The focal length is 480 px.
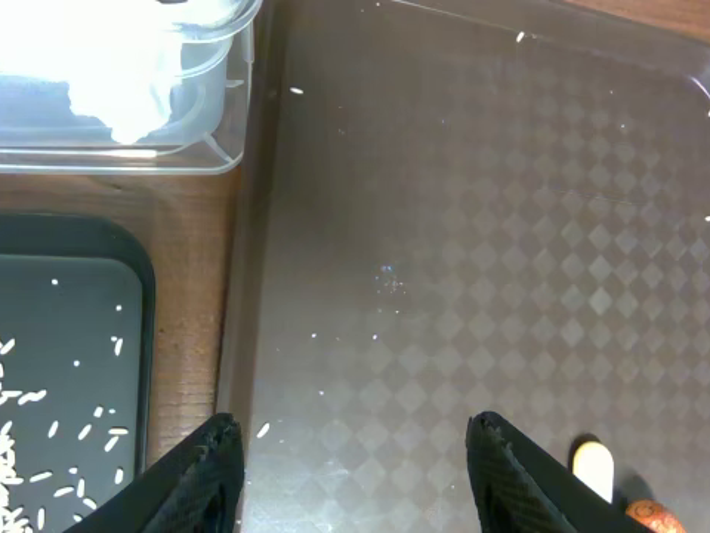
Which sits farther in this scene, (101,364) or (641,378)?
(641,378)

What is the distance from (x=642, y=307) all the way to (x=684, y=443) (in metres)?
0.078

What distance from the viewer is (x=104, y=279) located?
0.648 feet

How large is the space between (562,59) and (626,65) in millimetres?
45

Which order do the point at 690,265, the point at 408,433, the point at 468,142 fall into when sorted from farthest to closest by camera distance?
the point at 690,265 > the point at 468,142 > the point at 408,433

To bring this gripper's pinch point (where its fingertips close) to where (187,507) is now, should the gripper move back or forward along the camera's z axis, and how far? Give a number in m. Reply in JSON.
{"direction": "back", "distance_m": 0.028}

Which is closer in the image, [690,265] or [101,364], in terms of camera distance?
[101,364]

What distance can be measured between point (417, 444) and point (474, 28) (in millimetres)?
219

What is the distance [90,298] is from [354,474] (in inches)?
5.35

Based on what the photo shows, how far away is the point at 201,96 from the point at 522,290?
181 mm

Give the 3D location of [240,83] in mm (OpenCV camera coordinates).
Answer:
(-52, -83, 217)

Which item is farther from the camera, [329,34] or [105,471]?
[329,34]

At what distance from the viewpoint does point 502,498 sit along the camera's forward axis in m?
0.076

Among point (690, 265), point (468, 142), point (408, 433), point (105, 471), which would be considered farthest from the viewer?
point (690, 265)

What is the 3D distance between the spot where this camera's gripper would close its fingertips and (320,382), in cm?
12.3

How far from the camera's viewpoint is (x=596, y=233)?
0.872ft

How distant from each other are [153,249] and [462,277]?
0.145m

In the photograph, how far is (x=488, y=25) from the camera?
265 mm

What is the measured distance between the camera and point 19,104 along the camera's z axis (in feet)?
0.615

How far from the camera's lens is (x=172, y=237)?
8.18 inches

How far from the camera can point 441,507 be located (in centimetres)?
22.4

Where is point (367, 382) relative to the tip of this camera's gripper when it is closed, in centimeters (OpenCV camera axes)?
(0.7, 2.0, 12.7)

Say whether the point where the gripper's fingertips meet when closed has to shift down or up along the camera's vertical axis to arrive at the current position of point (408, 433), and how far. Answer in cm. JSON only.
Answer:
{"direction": "down", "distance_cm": 4.4}

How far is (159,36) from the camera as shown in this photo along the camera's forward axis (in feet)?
0.615

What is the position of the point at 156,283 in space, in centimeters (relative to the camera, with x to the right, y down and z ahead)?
(-8.5, 0.7, 20.4)

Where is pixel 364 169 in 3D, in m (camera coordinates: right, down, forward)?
(0.004, -0.047, 0.235)

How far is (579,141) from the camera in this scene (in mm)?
271
